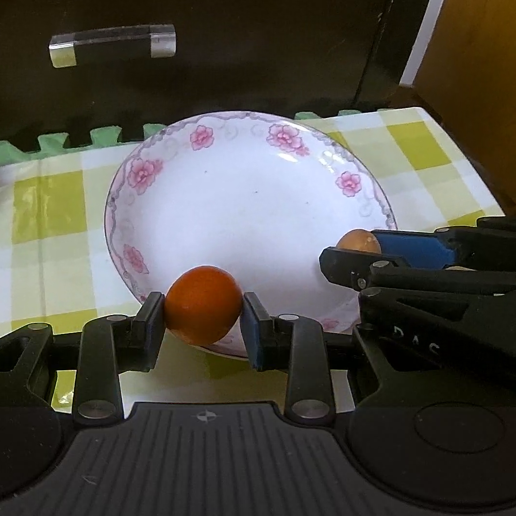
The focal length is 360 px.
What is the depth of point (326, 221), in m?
0.245
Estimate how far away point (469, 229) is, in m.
0.141
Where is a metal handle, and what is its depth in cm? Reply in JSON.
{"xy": [148, 40], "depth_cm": 22.8}
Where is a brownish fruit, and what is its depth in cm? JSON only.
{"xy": [358, 239], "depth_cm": 17.6}
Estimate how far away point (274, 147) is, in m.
0.270
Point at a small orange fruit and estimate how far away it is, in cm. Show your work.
Pixel: (202, 305)
Edge pixels: (178, 337), (227, 272)
Size in the image = √((227 − 178)² + (337 − 272)²) = 81 px
Physical size ≈ 3.3 cm
Distance = focal length × physical size / size in the image = 360 × 3.3 / 81 = 14.7 cm
